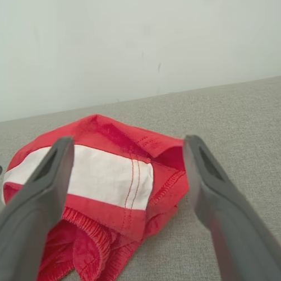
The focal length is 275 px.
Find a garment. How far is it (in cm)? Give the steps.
Position in the image: (99, 178)
Opposite edges: (76, 121), (123, 268)
Apparent size = sqrt((123 - 76)**2 + (268 - 121)**2) = 154 px
True size ~ 12.4 cm
Distance from the camera = focal length * true size / apparent size = 275 * 12.4 / 154 = 22.1 cm
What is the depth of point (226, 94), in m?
0.42
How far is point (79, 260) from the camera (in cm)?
21.4
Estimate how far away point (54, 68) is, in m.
0.65
